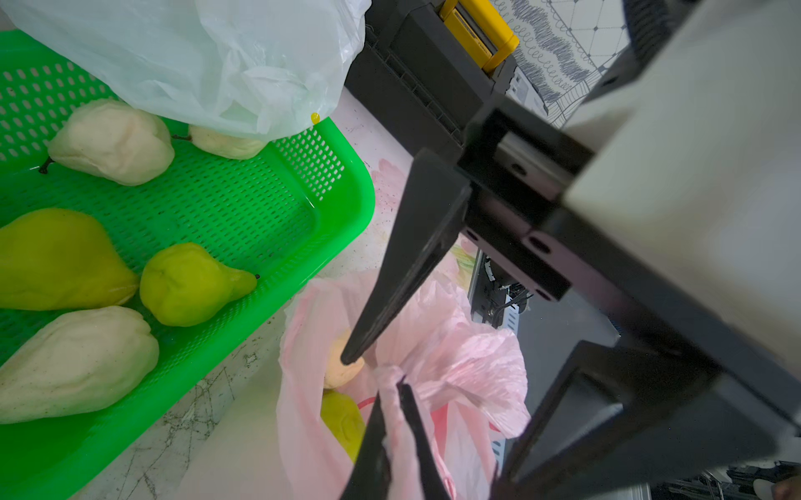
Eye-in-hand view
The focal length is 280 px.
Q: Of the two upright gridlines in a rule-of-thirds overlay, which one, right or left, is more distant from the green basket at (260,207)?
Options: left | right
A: right
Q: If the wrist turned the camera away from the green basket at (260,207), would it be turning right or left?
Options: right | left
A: right
